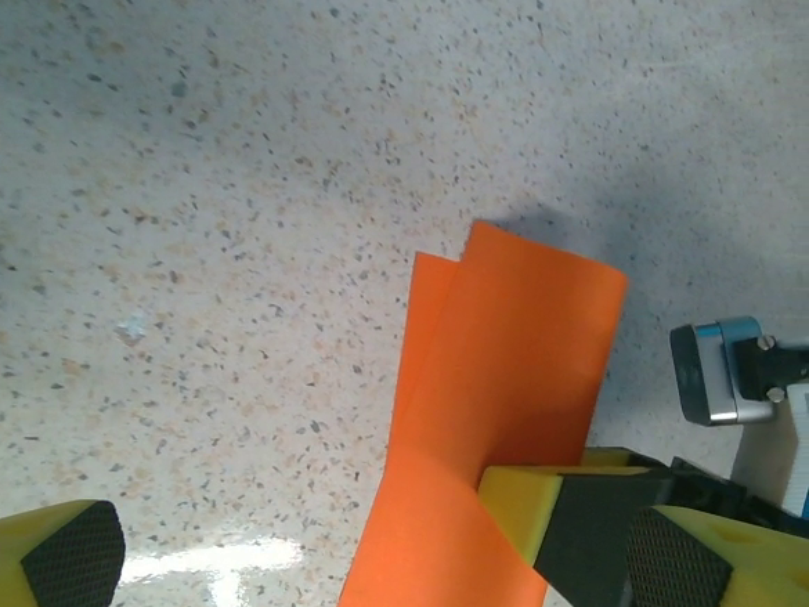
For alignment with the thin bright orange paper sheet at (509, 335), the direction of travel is right.
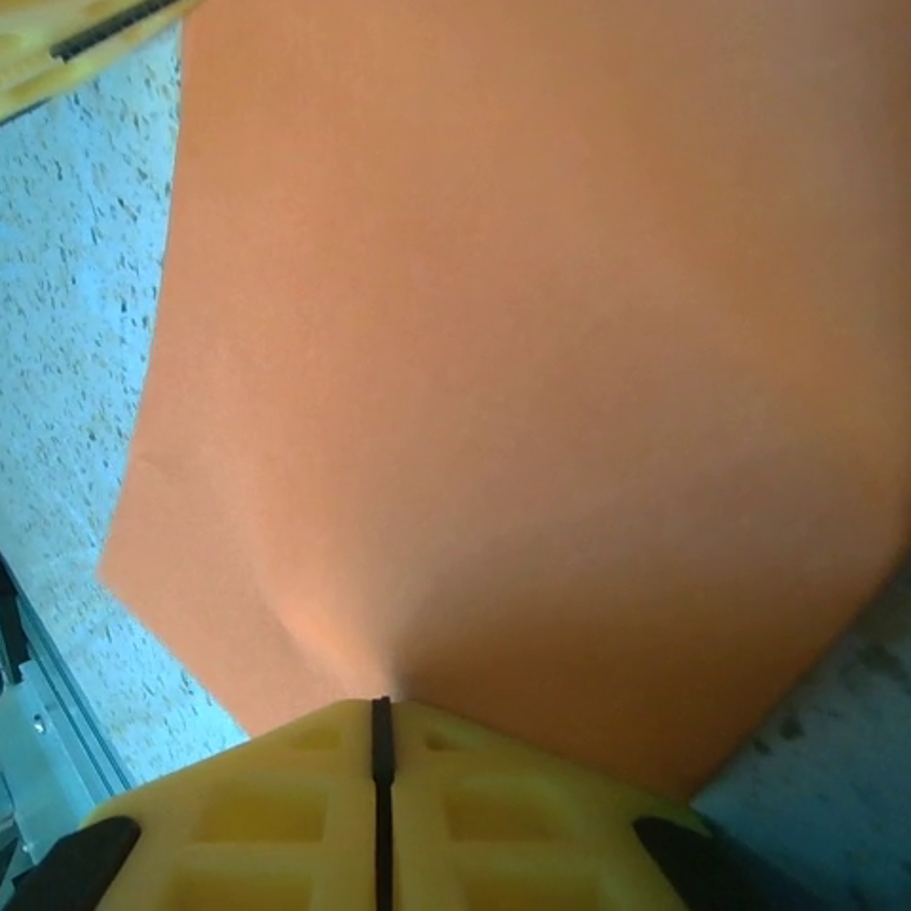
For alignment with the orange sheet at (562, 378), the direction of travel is right.
